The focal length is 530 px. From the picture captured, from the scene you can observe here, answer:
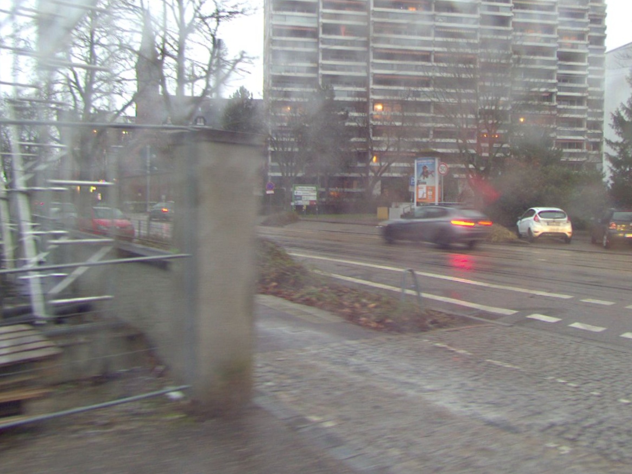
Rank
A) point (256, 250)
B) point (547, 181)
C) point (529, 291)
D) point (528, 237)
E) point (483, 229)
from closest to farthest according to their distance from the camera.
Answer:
1. point (529, 291)
2. point (256, 250)
3. point (483, 229)
4. point (528, 237)
5. point (547, 181)

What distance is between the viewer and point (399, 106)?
5136 centimetres

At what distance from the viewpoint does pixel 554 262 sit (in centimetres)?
1393

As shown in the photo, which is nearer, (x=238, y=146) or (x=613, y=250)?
(x=613, y=250)

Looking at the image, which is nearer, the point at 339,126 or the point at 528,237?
the point at 528,237

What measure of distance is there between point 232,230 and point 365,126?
41.2m

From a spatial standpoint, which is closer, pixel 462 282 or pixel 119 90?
pixel 462 282

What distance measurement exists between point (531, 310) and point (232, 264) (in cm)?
573

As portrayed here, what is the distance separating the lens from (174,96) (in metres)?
15.4

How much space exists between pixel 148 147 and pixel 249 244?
9.00m

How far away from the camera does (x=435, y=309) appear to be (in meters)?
8.60

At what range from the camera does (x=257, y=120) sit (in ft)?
133

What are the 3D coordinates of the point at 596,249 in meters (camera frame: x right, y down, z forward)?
(10.21, 0.43, 19.34)

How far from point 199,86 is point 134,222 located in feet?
32.3

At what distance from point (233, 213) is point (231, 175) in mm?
9983

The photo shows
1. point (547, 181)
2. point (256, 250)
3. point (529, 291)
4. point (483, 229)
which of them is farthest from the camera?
point (547, 181)

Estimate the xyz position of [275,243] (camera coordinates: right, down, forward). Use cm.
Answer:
(-91, 14, 1220)

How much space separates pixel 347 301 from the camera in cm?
883

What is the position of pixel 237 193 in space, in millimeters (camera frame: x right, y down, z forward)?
(-10090, -5411, 68357)

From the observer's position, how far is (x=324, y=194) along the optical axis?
58.1 meters

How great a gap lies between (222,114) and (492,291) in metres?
59.3

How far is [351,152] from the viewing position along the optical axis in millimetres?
51151

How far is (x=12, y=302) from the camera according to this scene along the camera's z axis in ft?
20.2
